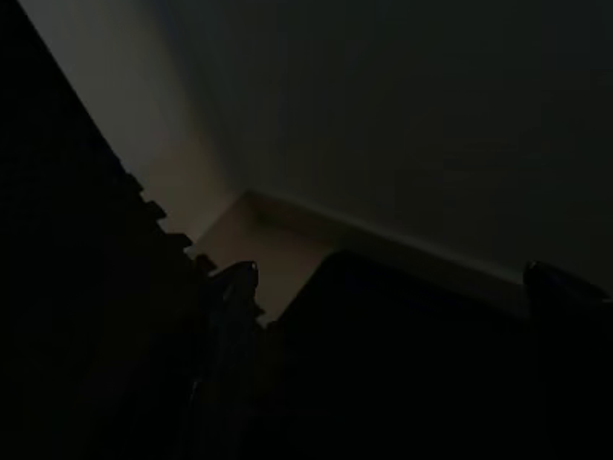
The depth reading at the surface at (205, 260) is 0.936 m.
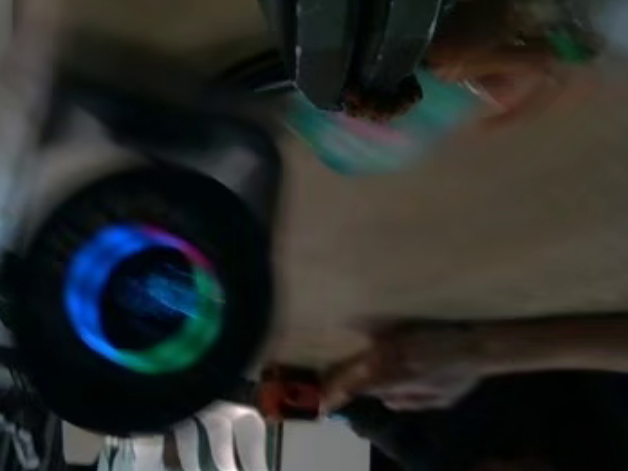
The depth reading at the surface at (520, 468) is 0.912 m.
